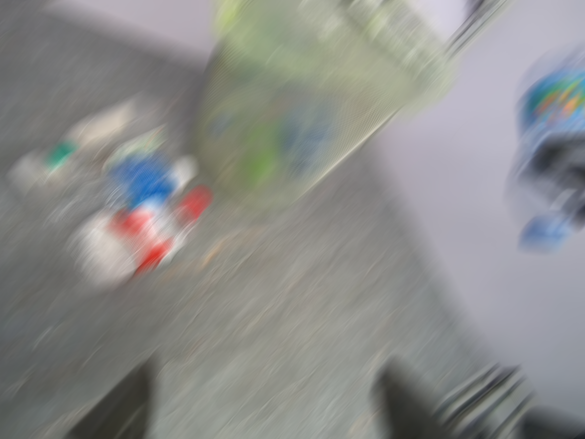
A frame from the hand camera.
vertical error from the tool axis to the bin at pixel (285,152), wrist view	up by 0.7 inches
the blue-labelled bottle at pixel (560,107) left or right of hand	right
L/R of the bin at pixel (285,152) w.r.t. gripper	right
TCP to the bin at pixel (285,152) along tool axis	10.7 inches
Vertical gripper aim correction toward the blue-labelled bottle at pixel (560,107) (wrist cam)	up
